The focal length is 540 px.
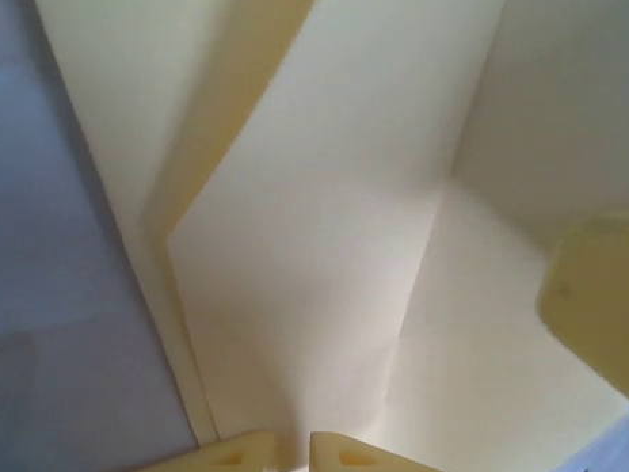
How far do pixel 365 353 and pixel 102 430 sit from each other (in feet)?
0.16

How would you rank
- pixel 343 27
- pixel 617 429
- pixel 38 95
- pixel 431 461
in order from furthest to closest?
pixel 617 429 → pixel 431 461 → pixel 343 27 → pixel 38 95

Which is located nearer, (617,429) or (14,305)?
(14,305)

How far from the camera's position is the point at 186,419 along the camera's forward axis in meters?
0.08

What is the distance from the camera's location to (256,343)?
0.270ft

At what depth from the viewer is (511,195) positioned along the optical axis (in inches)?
4.10

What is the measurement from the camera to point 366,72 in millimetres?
83

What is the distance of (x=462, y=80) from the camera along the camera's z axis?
0.10 meters

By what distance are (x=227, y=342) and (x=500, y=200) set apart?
5.9 centimetres

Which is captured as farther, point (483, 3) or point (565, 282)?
point (483, 3)

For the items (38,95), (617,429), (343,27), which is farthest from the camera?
(617,429)

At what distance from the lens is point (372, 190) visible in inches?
3.53

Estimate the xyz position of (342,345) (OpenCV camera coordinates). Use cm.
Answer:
(0.5, 2.0, 9.5)

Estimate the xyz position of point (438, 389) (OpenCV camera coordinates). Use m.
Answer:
(0.026, 0.032, 0.112)

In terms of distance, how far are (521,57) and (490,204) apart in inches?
1.07

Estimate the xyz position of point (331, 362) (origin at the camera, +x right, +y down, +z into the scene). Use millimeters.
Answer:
(3, 23, 94)

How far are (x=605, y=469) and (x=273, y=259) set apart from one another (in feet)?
0.67

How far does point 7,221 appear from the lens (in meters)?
0.06

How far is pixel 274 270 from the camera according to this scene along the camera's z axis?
0.265 feet

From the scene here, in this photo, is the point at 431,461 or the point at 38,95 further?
the point at 431,461

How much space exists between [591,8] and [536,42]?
1.2 centimetres

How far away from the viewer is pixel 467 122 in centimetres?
10.1
